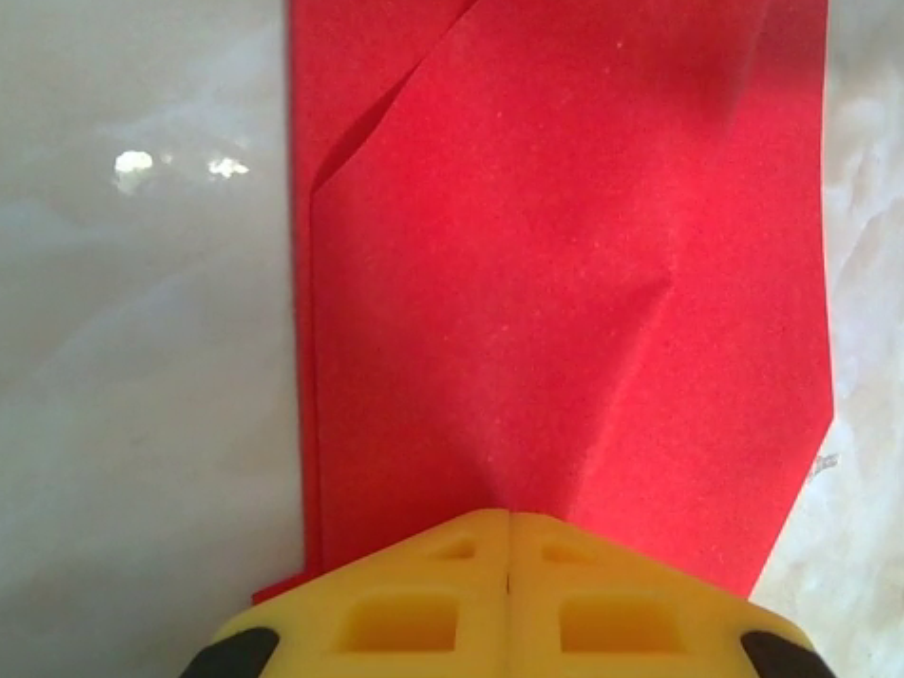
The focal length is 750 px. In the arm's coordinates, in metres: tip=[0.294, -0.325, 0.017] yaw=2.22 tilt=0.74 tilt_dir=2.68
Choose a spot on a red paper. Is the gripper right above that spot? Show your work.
Red paper: pixel (557, 232)
Where the gripper would land: (497, 542)
Error right in the picture ≈ 0.009 m
Error up in the picture ≈ 0.040 m
Picture right, in the arm's axes = (cos(yaw), sin(yaw)) = (cos(2.22), sin(2.22)) = (-0.605, 0.797)
Picture up, in the arm's axes = (-sin(yaw), cos(yaw)) = (-0.797, -0.605)
Move = error right * picture right + error up * picture up = 0.009 * (-0.605, 0.797) + 0.040 * (-0.797, -0.605) = (-0.037, -0.017) m
Goal = tip + move = (0.294, -0.325) + (-0.037, -0.017) = (0.257, -0.342) m
Distance to move = sqrt((-0.037)^2 + (-0.017)^2) = 0.041 m
Lined up (within 0.02 m)? 0.041 >= 0.02, so no
